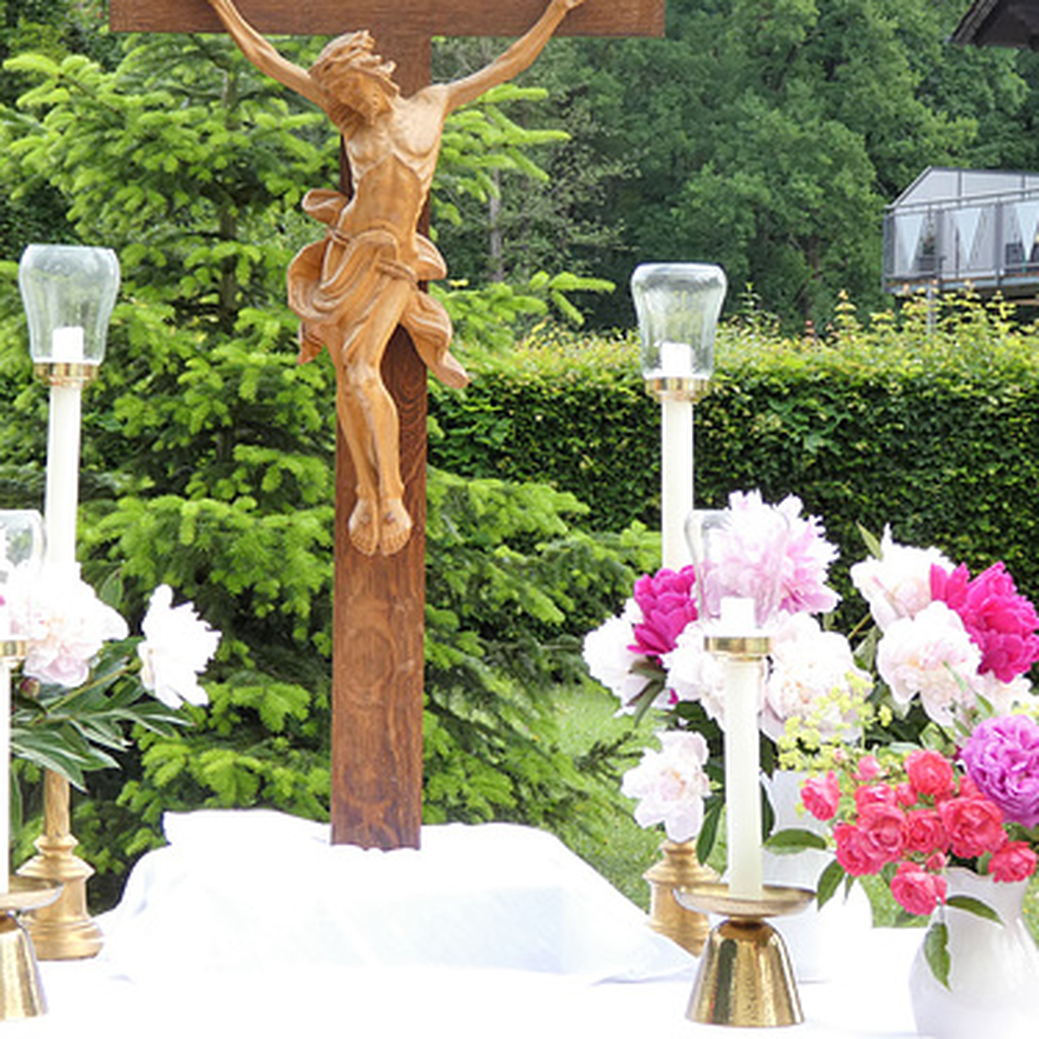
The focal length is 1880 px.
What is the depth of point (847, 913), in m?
2.387
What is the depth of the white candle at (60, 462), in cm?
248.8
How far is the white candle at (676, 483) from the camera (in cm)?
265.6
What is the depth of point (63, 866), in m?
2.539
